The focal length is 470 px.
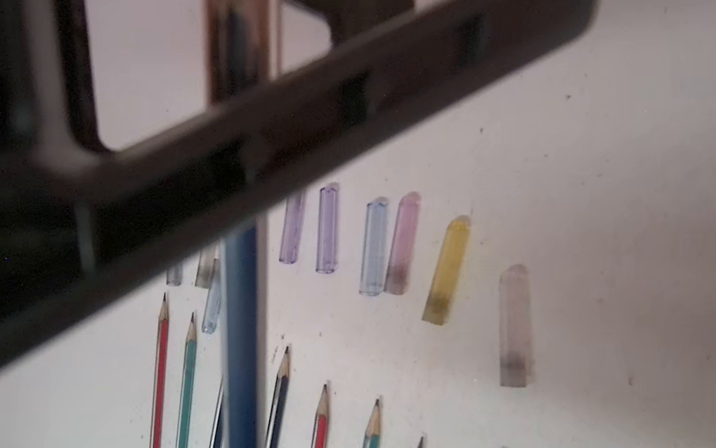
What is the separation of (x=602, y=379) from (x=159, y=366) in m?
0.27

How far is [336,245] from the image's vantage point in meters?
0.29

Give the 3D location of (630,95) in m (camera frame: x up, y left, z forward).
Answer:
(0.049, -0.115, 0.249)

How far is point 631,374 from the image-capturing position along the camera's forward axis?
0.21 metres

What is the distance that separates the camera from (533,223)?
246 millimetres

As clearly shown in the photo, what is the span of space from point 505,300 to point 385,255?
6.5 cm

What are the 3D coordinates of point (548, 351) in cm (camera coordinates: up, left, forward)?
(-5.4, -8.1, 22.6)

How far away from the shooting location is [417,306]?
255 mm

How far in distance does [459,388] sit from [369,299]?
0.207ft

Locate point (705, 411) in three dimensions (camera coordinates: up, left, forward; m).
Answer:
(-0.066, -0.125, 0.199)

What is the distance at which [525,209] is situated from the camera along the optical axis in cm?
24.9

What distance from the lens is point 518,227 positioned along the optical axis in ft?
0.81

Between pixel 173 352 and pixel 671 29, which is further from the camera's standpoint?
pixel 173 352

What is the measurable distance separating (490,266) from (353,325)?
75 millimetres

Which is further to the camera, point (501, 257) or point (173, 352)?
point (173, 352)

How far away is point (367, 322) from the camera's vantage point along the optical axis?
10.36 inches

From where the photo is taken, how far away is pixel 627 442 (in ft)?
0.67

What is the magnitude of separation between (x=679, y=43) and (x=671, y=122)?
0.03 metres

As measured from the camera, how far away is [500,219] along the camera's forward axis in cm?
25.3

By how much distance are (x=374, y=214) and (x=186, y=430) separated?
0.18m
